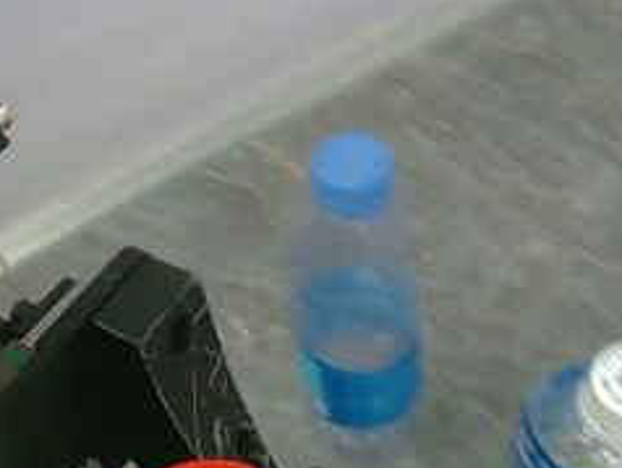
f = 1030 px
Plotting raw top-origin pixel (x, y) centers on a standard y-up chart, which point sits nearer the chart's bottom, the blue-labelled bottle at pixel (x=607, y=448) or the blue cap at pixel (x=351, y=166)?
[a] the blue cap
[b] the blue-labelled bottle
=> a
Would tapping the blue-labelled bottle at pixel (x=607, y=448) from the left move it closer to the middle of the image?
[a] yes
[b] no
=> b
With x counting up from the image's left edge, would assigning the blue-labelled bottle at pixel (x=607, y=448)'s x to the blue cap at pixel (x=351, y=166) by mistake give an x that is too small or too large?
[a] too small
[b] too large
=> b
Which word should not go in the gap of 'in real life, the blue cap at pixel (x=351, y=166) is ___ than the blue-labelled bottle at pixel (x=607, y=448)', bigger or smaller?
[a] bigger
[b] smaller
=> a
